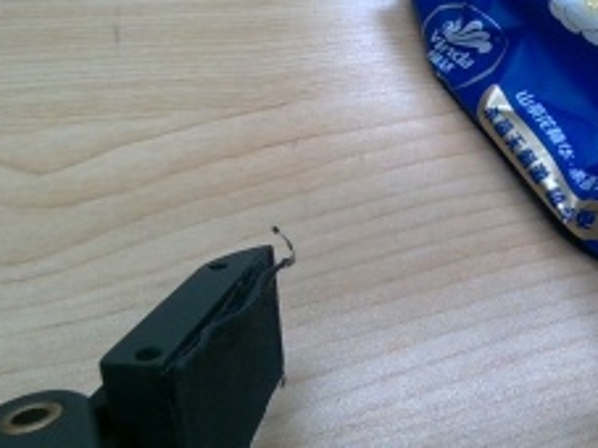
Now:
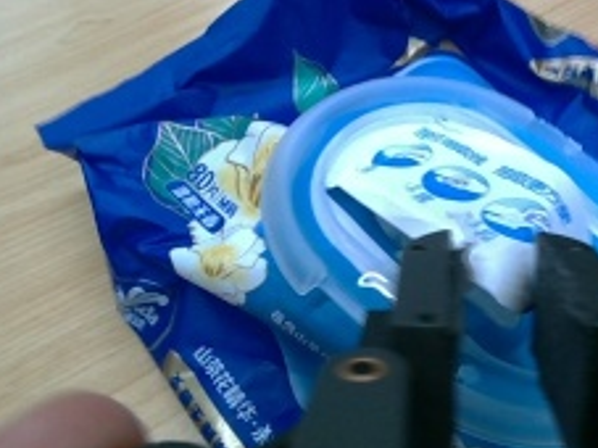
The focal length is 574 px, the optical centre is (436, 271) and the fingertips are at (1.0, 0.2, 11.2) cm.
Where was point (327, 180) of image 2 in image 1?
out of view
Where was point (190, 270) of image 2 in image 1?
[571, 1]
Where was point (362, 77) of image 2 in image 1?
out of view
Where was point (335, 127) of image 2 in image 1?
out of view
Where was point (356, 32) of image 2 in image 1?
out of view
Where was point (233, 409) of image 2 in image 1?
[554, 145]
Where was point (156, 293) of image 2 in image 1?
[487, 36]
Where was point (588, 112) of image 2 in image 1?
out of view
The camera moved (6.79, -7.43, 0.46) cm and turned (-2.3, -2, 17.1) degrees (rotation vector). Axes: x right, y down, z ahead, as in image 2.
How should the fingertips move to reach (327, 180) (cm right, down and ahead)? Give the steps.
Match in image 1: out of view, so can't triangulate
Depth ≈ 12.5 cm
Right of the camera = (x − centre x) × depth ÷ focal length = (327 − 436) × 12.5 ÷ 574 = -2.4 cm
Down from the camera = (y − centre y) × depth ÷ focal length = (180 − 271) × 12.5 ÷ 574 = -2.0 cm
From the fingertips = (right, down, depth) − fingertips = (-2.4, -2.0, 12.5) − (1.0, 0.2, 11.2) = (-3.4, -2.2, 1.3) cm
Between the fingers? no
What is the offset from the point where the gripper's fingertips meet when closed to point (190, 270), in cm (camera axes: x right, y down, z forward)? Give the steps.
Match in image 1: (571, 1)
Lens distortion: small
With the camera's turn undone = (571, 1) rotated by (2.3, 2, -17.1) degrees = (504, -61)
Disparity in y = -61 − 270 = -331 px
Pixels from centre = -61 − 271 = -332 px
Depth = (focal length × move down − pixels from centre × move ahead) ÷ disparity = (574 × (-7.43) − (-332) × 0.46) ÷ (-331) = (-4264.82 − (-152.72)) ÷ (-331) = -4112.1 ÷ (-331) = 12.4 cm
Right of the camera = (x − centre x) × depth ÷ focal length = (190 − 436) × 12.4 ÷ 574 = -5.3 cm
Down from the camera = (y − centre y) × depth ÷ focal length = (270 − 271) × 12.4 ÷ 574 = 0.0 cm
From the fingertips = (right, down, depth) − fingertips = (-5.3, 0.0, 12.4) − (1.0, 0.2, 11.2) = (-6.3, -0.2, 1.2) cm
Between the fingers? no
